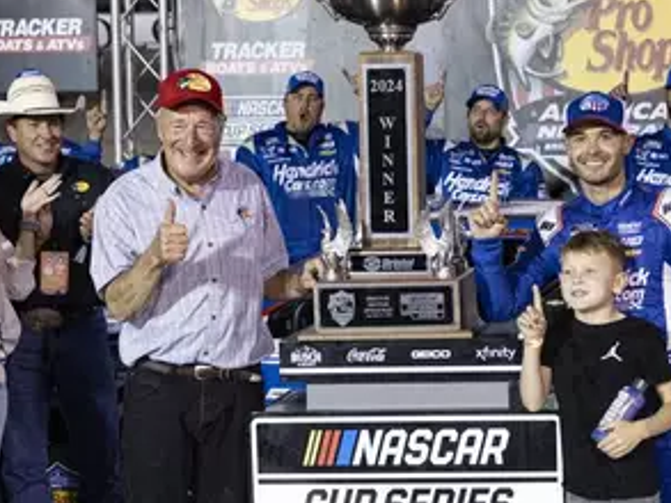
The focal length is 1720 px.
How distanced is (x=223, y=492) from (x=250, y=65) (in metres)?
5.66

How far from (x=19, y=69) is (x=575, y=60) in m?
3.56

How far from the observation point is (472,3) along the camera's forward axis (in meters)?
10.1

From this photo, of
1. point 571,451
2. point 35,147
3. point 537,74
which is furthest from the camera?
point 537,74

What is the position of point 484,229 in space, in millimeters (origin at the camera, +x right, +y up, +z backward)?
(404, 59, -4654)

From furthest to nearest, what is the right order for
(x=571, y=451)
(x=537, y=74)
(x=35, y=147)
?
1. (x=537, y=74)
2. (x=35, y=147)
3. (x=571, y=451)

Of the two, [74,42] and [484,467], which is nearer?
[484,467]

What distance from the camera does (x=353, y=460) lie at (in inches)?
188

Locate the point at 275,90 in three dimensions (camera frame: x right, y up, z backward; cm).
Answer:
(-35, 97, -1037)

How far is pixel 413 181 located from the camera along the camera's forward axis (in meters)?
5.31

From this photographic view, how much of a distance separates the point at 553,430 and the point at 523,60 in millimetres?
5710

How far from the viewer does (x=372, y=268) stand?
513 centimetres

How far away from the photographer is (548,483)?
465 cm

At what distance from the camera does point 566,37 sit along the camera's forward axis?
10036mm

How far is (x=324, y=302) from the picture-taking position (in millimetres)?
4983

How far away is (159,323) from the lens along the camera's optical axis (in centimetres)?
495

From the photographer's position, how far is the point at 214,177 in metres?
5.07

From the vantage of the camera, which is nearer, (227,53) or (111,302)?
(111,302)

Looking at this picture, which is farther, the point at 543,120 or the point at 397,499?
the point at 543,120

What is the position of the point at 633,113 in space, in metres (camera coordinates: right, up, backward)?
(1.74, 0.81, -9.97)

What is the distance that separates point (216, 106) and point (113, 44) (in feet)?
17.5

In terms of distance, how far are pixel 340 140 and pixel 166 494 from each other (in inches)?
182

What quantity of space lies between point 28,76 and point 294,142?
3067 millimetres
